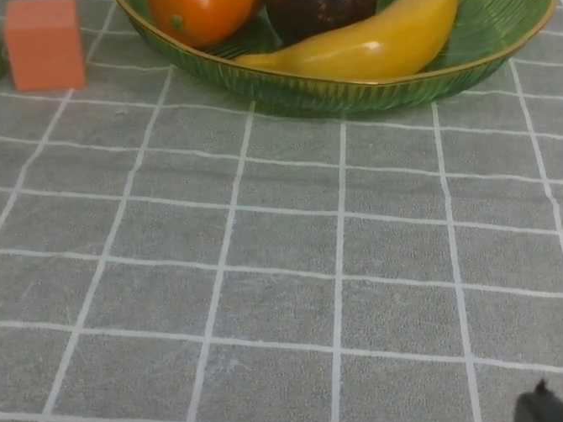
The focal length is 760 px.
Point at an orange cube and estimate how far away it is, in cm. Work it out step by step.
Position in the image: (41, 29)
Edges: (6, 46), (81, 41)
Apparent span = √((81 − 6)² + (46 − 41)²) = 75 px
Real span ≈ 3.6 cm
Distance = focal length × real span ÷ apparent span = 760 × 3.6 ÷ 75 = 36.5 cm
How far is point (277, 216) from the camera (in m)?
0.34
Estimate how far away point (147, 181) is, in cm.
35.3
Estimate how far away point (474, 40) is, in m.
0.46
